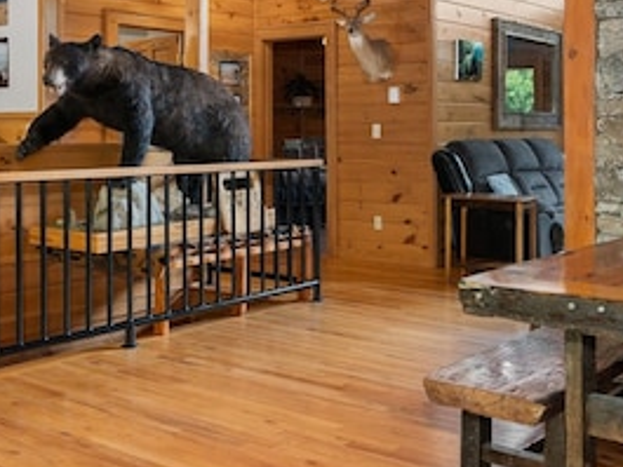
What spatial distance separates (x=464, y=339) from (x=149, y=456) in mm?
2000

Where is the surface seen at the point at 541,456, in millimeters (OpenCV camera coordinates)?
(689, 656, 2544)

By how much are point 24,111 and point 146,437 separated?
3810 mm

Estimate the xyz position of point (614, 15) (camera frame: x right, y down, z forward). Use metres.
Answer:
(1.28, -0.92, 3.37)

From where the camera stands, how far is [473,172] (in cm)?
660

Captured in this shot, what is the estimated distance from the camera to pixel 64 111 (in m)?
4.70

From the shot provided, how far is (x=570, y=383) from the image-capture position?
2.06 m

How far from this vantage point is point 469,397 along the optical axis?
7.46 feet

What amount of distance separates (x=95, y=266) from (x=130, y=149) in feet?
2.62

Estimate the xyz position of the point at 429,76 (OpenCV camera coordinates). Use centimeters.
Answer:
(97, -129, 671)

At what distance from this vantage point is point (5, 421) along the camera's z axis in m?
3.28

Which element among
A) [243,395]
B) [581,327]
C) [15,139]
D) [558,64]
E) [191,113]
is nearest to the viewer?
[581,327]

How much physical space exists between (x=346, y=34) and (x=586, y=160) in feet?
12.9

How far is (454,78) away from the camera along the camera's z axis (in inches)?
274

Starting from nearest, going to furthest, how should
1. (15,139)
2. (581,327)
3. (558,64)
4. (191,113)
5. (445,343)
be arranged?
(581,327) < (445,343) < (191,113) < (15,139) < (558,64)

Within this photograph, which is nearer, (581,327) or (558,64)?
(581,327)

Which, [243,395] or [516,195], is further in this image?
[516,195]

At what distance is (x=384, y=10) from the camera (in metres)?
6.97

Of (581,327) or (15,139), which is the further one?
(15,139)

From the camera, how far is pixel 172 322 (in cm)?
500

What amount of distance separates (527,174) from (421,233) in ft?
3.72

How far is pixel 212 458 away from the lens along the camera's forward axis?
2866mm

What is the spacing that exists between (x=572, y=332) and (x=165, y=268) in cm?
304
